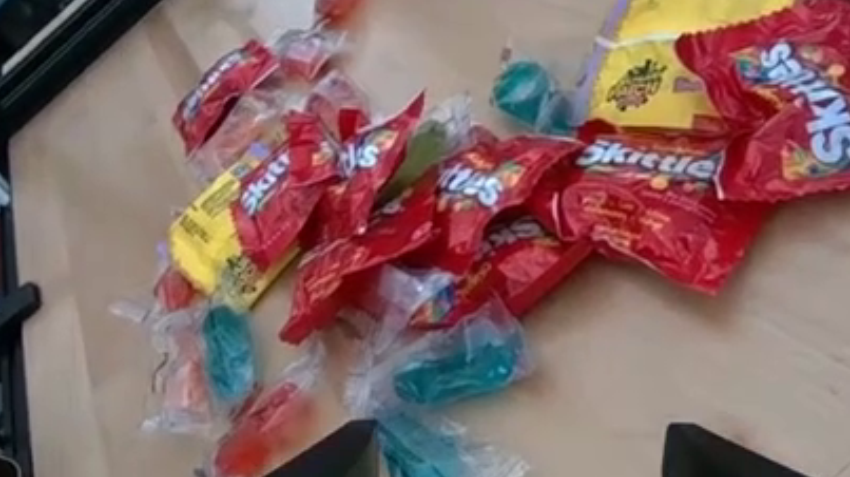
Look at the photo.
1. Is the red packet at [840, 127] the wrong answer to 'which is more to the right in this image, the red packet at [840, 127] or the yellow packet at [648, 91]?'
no
2. Putting the yellow packet at [648, 91] and the red packet at [840, 127] in a lunchbox without changing their sideways order in the image, on which side does the yellow packet at [648, 91] end up: right or left?
left
